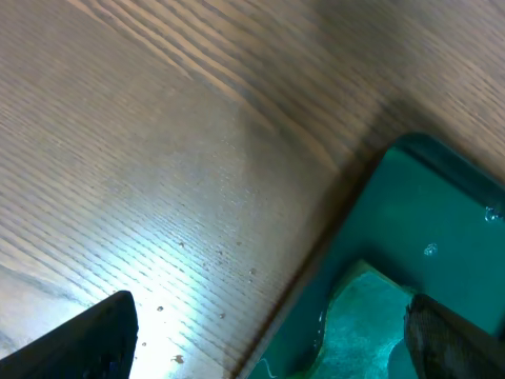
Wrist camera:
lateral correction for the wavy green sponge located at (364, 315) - right: 3 inches
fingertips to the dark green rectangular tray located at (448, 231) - 9 inches
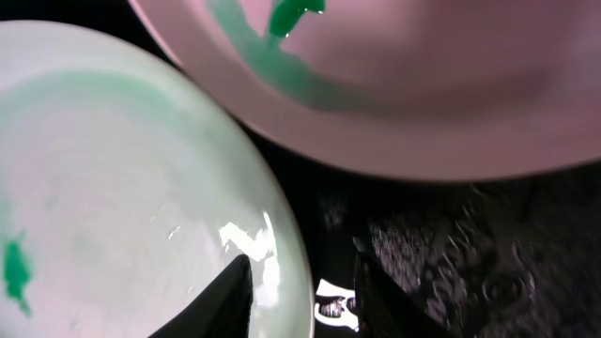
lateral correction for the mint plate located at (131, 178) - left: 3 inches
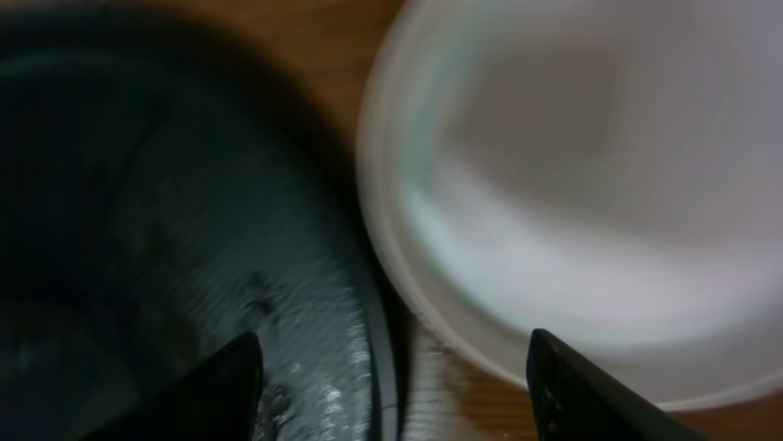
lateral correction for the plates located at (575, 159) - right: 3 inches
